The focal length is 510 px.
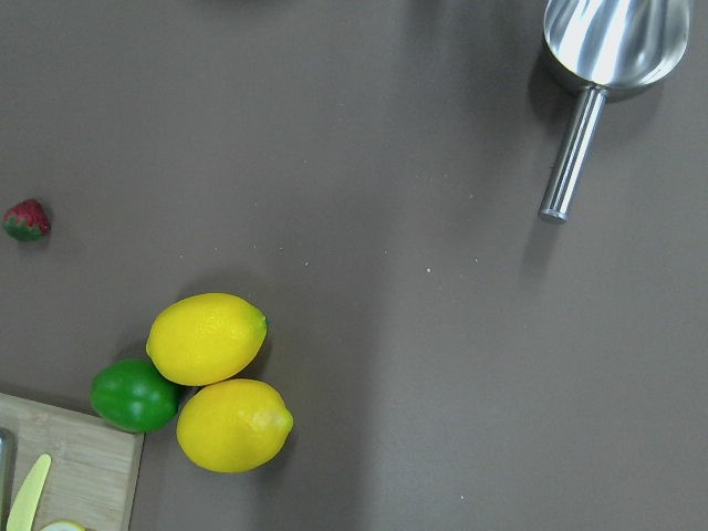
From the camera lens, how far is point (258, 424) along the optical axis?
35.6cm

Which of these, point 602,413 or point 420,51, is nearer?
point 602,413

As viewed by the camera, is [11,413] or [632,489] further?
[11,413]

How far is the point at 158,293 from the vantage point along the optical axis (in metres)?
0.43

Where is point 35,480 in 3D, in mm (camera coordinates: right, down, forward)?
(-262, 178, 418)

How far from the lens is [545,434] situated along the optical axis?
1.263ft

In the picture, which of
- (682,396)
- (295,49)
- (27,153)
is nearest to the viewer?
(682,396)

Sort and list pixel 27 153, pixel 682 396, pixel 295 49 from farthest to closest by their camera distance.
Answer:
pixel 27 153 → pixel 295 49 → pixel 682 396

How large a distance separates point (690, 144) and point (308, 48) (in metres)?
0.30

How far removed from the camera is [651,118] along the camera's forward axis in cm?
38.0

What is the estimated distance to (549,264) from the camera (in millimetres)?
388

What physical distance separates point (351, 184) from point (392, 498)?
249 mm

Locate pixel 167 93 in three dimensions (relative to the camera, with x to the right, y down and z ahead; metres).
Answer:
(-0.158, -0.144, 0.432)

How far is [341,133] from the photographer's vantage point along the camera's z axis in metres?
0.41

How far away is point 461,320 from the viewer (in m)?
0.40

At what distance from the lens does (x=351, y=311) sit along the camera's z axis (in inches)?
16.01

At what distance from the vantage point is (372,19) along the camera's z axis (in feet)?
1.35

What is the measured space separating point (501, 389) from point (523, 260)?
0.10m

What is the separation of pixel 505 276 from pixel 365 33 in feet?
0.73

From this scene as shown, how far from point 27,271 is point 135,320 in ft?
0.36

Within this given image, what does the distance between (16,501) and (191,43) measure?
0.41m

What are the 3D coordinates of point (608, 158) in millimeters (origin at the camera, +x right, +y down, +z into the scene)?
(190, -79, 384)

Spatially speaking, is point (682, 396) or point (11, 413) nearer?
point (682, 396)
